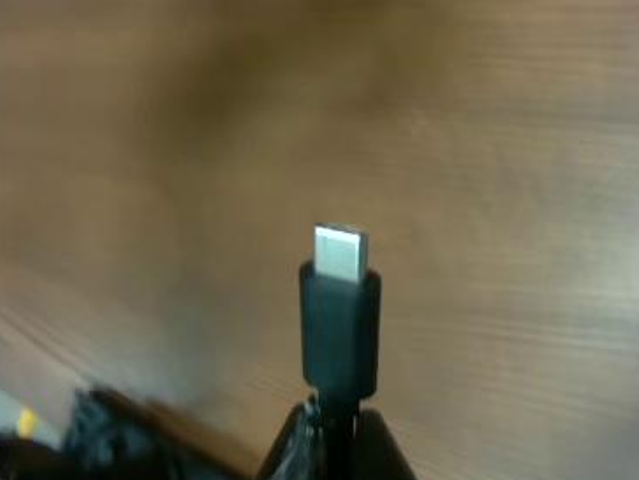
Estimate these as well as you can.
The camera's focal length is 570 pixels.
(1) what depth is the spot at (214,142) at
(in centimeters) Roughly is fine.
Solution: About 50cm from the camera.
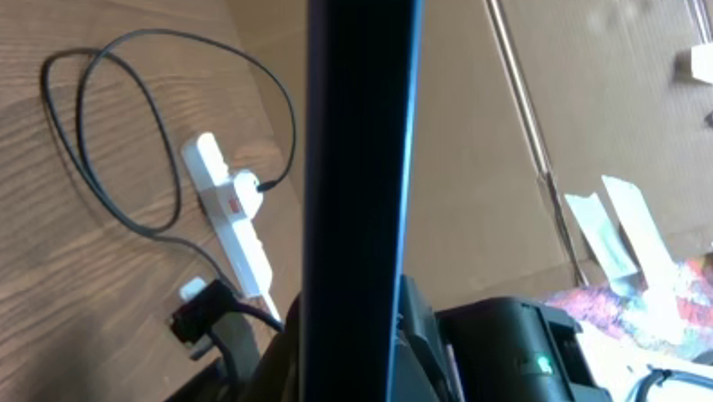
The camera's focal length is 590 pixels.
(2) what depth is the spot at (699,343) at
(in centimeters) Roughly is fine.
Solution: About 111cm from the camera.
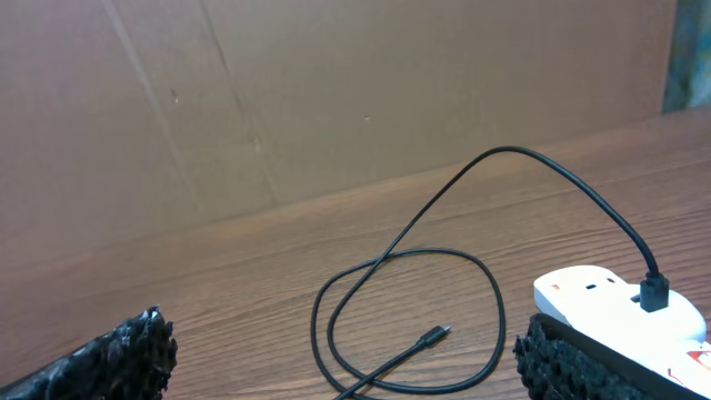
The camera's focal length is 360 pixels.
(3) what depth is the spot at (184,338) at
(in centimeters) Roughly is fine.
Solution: About 40cm from the camera.
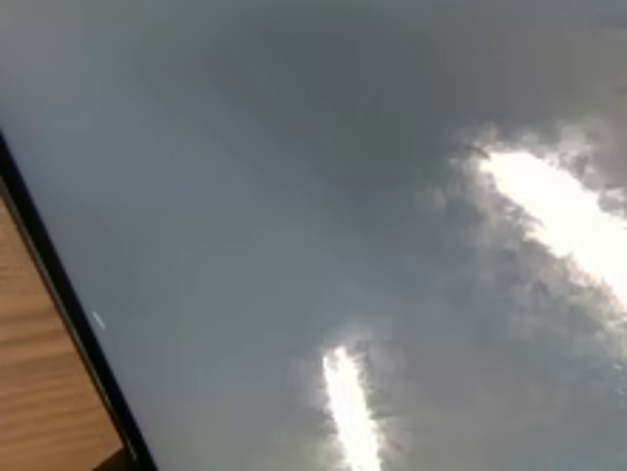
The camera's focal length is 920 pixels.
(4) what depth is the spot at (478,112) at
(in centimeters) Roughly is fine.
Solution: About 6cm from the camera.
